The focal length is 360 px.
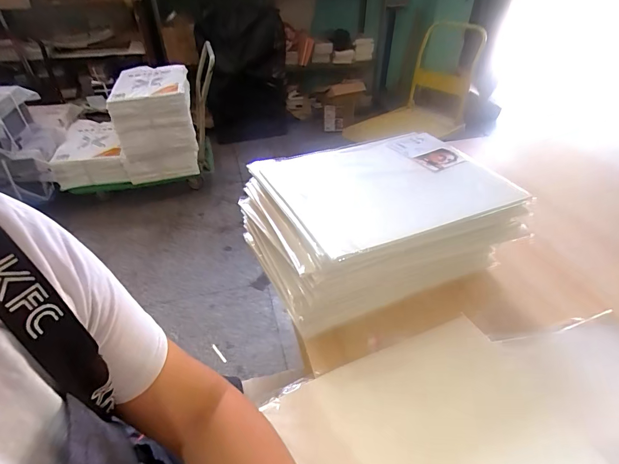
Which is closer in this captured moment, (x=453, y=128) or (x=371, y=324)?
(x=371, y=324)

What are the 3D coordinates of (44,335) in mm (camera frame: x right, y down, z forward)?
(-147, 58, 199)

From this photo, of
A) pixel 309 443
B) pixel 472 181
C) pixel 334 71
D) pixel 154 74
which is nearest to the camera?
pixel 309 443

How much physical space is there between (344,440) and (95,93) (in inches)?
93.08

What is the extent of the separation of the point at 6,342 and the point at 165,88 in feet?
5.481

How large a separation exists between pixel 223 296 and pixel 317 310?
4.053 feet

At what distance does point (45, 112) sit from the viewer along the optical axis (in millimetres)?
1851

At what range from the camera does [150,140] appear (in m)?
1.856

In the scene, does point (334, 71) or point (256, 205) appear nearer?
point (256, 205)

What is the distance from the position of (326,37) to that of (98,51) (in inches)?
52.07

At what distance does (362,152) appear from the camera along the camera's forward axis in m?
0.667

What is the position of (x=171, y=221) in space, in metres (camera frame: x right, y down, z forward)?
(-0.806, -0.059, 2.094)

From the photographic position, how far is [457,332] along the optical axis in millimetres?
565

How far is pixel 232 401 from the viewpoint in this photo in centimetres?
35.6

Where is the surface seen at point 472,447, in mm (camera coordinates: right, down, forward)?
(206, 273, 454)

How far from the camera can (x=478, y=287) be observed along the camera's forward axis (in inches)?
24.07

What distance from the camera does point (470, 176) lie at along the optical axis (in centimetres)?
59.2

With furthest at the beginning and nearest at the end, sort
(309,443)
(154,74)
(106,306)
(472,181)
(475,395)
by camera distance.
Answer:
(154,74) > (472,181) > (475,395) > (309,443) > (106,306)

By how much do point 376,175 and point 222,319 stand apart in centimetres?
118.8

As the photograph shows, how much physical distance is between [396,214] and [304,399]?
345mm

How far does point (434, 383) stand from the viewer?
523mm

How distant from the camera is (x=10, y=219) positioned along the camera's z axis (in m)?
0.195
